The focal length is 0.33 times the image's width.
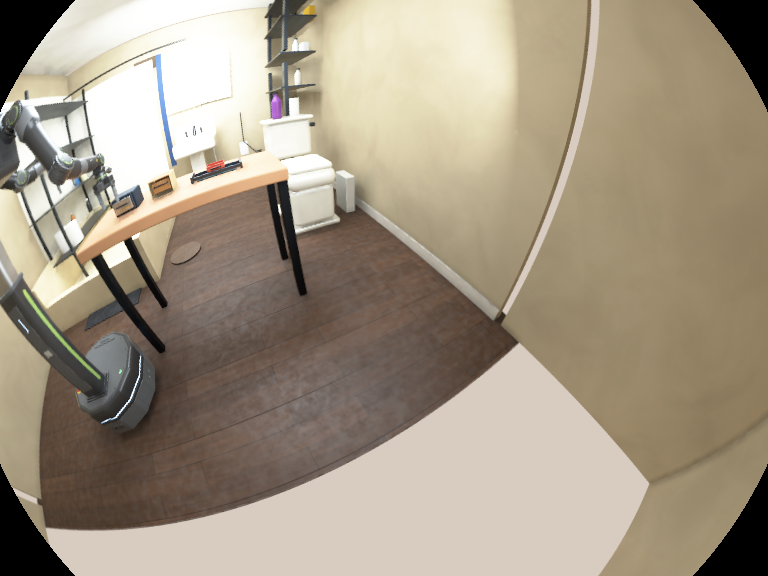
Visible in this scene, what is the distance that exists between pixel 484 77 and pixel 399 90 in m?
0.68

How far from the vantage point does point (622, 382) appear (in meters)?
0.74

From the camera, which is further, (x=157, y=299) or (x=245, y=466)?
(x=157, y=299)

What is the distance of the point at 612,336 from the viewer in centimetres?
77.0

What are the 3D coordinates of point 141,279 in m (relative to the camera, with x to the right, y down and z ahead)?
(-1.948, -0.068, 1.384)

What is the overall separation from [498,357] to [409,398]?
0.53 metres

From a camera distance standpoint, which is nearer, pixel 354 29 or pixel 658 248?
pixel 658 248

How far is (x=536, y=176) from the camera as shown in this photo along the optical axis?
879 millimetres

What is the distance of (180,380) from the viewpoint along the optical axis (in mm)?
972

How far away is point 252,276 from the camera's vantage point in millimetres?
1580

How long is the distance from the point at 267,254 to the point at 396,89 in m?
1.50

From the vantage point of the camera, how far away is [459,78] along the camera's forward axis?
0.94 meters

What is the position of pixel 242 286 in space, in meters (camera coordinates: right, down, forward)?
(-0.935, -0.010, 1.505)

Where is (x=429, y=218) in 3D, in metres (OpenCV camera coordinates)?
(0.297, -0.453, 1.601)

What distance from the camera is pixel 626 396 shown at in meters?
0.72

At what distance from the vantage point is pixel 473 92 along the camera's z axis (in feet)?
3.04

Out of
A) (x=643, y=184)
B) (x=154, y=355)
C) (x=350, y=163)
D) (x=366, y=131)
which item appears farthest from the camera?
(x=350, y=163)

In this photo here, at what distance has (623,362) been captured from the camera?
0.73m

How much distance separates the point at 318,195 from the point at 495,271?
139.3 cm

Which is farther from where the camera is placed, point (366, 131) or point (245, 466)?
point (366, 131)

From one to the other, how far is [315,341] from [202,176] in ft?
3.24

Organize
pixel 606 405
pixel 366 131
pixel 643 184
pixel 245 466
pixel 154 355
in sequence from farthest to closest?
pixel 366 131 → pixel 154 355 → pixel 606 405 → pixel 245 466 → pixel 643 184

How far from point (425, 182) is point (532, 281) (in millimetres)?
881
